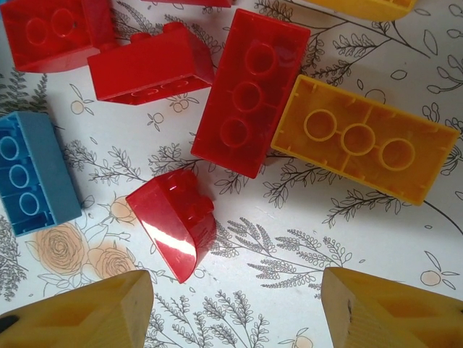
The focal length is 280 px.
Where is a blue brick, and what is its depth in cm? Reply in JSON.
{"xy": [37, 193], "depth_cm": 15.5}
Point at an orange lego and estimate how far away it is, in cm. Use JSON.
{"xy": [385, 148], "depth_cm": 11.3}
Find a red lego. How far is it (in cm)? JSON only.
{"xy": [264, 51], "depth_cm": 11.6}
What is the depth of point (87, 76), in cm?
16.0
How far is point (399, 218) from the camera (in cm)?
13.4
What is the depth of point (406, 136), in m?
0.110
